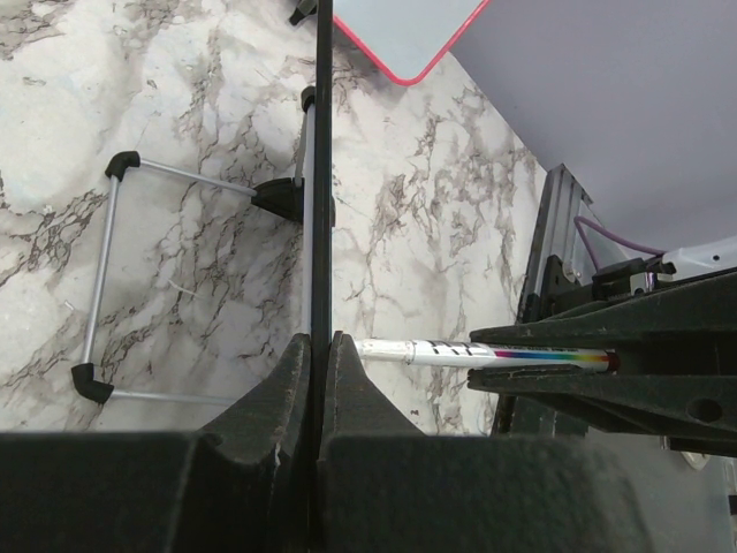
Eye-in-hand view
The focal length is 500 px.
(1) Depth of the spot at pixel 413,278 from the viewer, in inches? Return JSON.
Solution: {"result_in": 18.9}
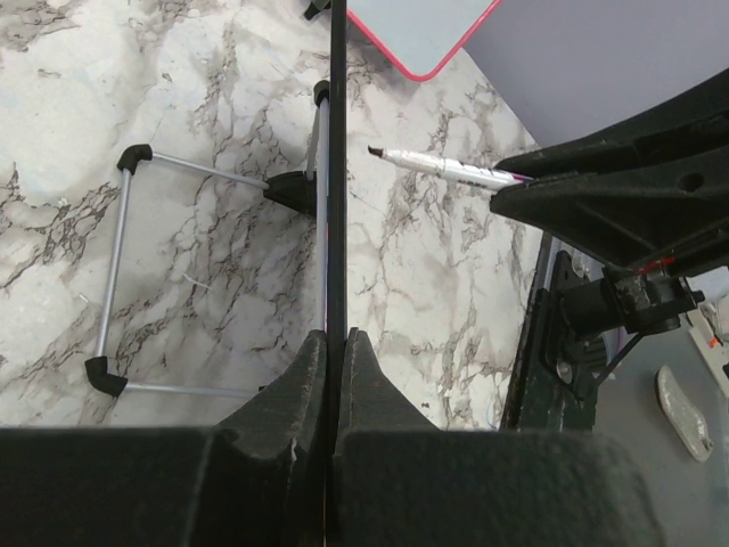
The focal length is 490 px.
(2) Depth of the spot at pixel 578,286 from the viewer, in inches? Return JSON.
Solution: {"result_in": 23.7}
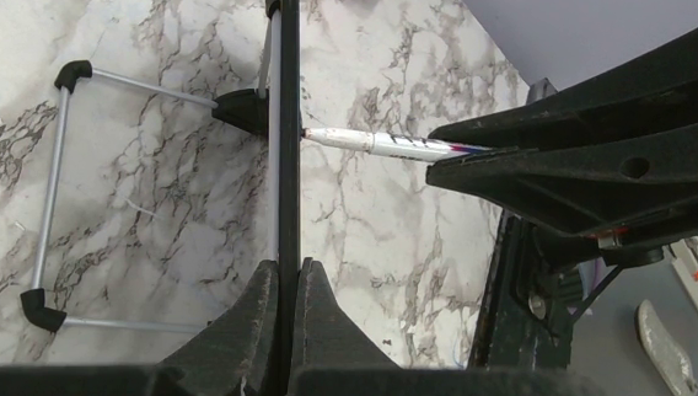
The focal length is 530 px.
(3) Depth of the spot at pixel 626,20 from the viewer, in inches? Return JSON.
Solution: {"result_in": 29.1}
